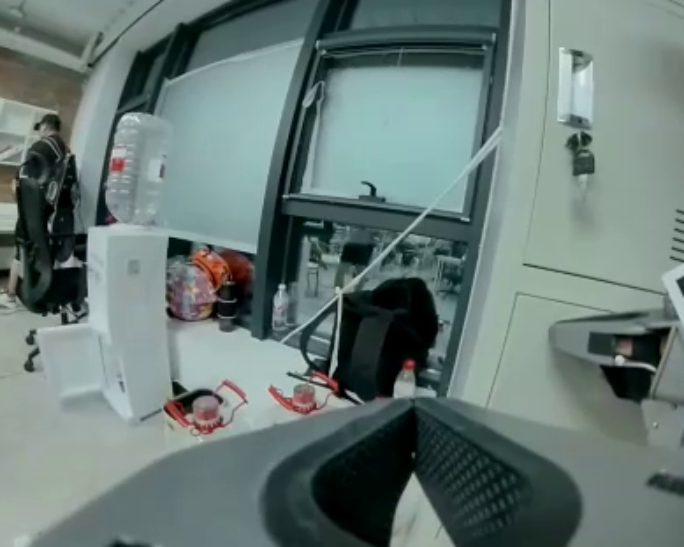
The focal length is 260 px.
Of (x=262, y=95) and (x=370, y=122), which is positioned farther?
(x=262, y=95)

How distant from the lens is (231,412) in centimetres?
65.3

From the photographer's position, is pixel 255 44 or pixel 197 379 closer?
pixel 197 379

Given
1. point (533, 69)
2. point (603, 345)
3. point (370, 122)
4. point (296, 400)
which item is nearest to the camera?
point (603, 345)

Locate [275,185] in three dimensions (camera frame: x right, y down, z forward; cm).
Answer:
(-31.8, -40.1, 121.7)

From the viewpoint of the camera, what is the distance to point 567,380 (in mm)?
212

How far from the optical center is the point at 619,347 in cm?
12.4

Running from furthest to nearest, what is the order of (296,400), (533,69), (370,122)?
(370,122), (296,400), (533,69)

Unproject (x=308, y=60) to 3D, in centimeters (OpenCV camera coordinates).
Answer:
(-21.4, -102.6, 111.2)

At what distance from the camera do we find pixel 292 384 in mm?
992

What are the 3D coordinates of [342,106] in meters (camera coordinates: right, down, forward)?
(-0.031, -0.796, 1.160)

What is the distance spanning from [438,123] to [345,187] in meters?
0.49

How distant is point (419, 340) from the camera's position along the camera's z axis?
33.74 inches

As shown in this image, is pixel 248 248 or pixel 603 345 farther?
pixel 248 248

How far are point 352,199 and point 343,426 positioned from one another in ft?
3.58

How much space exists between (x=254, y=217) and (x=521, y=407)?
1.47 m

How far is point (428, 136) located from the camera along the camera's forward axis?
3.214 feet

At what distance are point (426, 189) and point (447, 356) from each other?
69.3 centimetres

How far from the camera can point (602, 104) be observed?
169mm

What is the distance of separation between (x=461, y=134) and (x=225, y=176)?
4.365 ft

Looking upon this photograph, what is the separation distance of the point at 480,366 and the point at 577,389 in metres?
0.12

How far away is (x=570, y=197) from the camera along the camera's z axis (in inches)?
7.91

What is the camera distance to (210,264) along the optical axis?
57.81 inches
